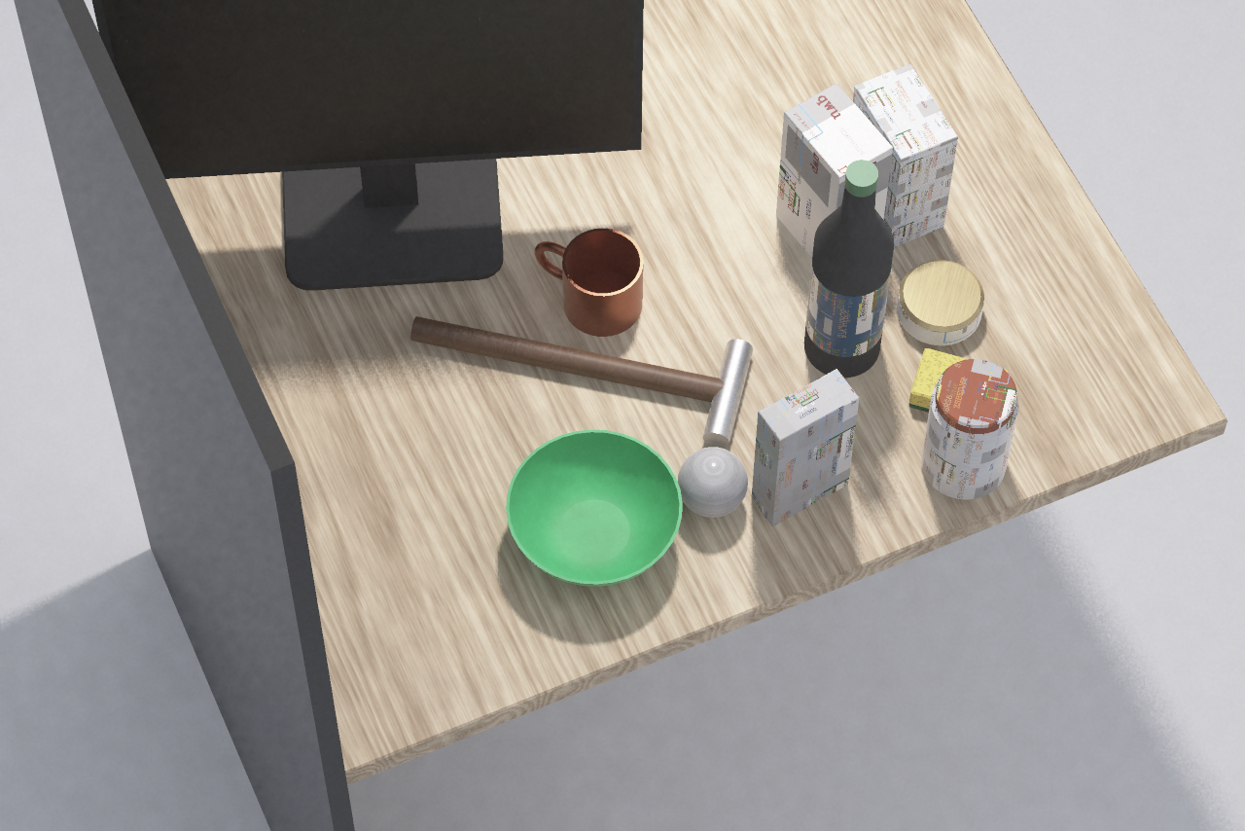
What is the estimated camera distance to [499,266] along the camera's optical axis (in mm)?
3349

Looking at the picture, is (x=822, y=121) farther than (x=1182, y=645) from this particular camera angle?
No

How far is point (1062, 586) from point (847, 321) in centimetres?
99.6

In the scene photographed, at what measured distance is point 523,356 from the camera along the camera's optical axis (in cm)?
328.1

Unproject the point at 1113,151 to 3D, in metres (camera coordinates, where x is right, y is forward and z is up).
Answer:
(0.653, 4.425, 0.351)

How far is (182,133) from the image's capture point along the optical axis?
3.230 meters

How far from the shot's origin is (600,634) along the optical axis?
3.148 meters

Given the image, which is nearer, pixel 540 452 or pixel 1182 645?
pixel 540 452

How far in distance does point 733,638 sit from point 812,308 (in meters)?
0.913

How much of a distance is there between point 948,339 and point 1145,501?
3.076 feet

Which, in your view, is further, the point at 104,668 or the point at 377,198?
the point at 104,668

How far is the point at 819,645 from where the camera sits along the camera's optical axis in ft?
13.294

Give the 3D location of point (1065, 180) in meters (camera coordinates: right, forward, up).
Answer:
(0.455, 3.415, 0.241)

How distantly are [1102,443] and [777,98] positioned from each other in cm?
51.6

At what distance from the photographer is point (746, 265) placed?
3360 millimetres

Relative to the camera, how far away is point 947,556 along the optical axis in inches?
162.02

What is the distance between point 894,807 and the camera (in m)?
3.944
